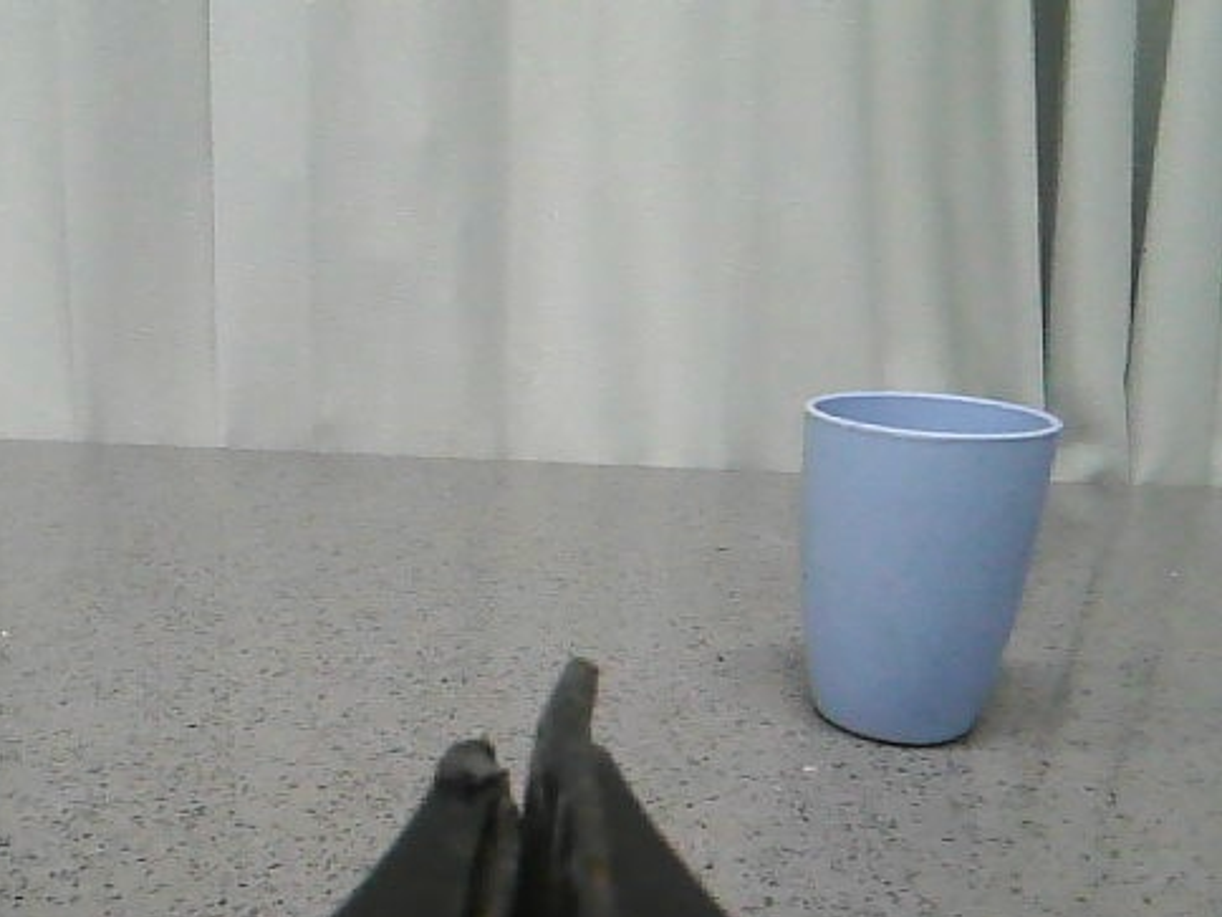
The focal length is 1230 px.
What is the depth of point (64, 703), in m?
0.417
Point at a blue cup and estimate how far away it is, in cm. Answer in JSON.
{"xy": [922, 486], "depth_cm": 36.9}
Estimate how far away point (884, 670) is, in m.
0.398
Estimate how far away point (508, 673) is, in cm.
45.9
